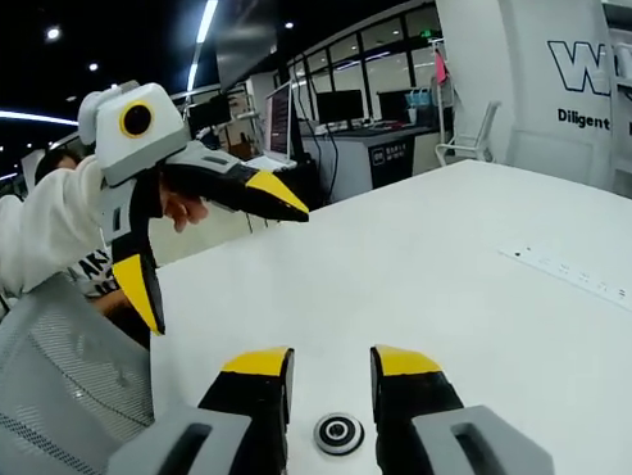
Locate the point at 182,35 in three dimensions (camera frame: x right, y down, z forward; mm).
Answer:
(-1997, -2925, 2814)

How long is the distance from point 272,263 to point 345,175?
2.024 meters

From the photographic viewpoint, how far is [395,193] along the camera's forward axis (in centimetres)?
73.8

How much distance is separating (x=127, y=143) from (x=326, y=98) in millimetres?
2754

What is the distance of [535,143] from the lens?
81.2 centimetres

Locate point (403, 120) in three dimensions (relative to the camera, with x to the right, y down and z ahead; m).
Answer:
(0.990, -1.322, 2.767)

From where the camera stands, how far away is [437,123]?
2269 mm

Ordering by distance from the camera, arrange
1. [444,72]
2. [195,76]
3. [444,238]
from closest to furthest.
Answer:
[444,238], [444,72], [195,76]

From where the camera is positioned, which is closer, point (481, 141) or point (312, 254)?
point (312, 254)

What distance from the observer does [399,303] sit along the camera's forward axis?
1.153 ft

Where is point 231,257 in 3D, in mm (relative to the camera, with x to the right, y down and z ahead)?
(-179, 43, 557)

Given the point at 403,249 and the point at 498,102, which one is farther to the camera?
the point at 498,102

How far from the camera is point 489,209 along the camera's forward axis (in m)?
0.546

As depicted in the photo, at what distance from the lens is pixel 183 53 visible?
3.388 metres

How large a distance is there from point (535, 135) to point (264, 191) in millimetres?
1203

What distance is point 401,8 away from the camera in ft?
8.229

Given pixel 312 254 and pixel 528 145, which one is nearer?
pixel 312 254

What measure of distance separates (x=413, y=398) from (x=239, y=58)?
2.927 feet

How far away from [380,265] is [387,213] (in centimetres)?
21.6

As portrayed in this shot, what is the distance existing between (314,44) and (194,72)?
7.760 ft

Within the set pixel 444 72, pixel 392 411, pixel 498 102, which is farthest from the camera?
pixel 444 72

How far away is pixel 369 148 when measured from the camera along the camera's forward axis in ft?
6.829

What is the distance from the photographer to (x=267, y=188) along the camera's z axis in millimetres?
172
